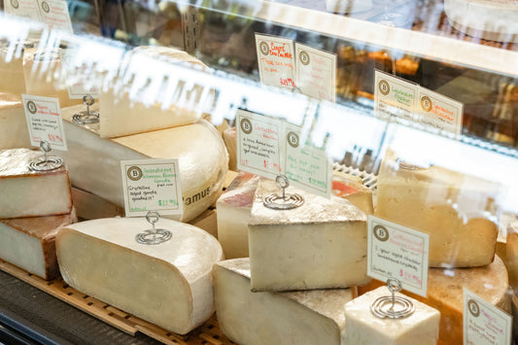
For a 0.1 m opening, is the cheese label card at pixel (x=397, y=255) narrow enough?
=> Yes.
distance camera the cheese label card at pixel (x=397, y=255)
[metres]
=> About 1.177 m.
